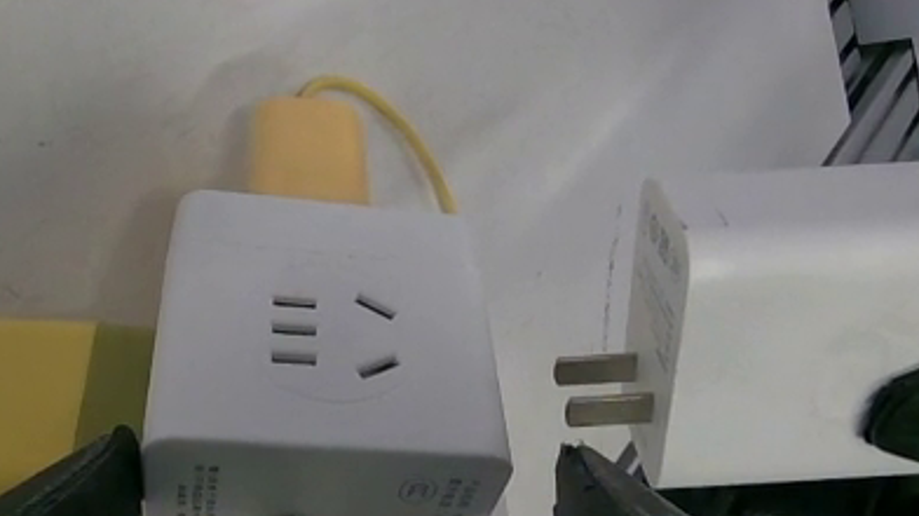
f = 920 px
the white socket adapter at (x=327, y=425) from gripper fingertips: 0.7 centimeters
